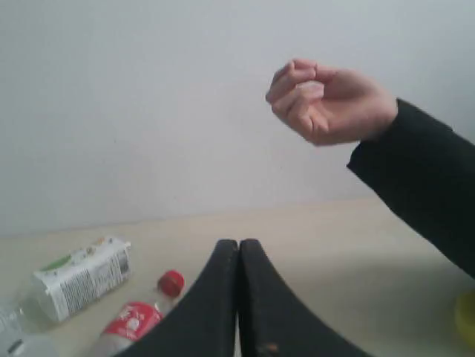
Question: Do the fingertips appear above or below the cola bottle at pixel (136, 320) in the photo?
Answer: above

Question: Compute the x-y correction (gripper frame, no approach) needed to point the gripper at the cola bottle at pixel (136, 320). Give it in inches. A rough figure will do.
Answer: left by 4 in; down by 8 in

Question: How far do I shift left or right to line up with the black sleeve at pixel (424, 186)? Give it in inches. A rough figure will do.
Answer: right by 7 in

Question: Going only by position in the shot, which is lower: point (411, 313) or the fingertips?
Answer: point (411, 313)

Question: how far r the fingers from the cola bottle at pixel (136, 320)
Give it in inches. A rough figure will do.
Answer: ~12 in

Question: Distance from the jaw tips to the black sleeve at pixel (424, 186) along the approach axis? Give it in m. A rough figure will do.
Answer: ~0.21 m

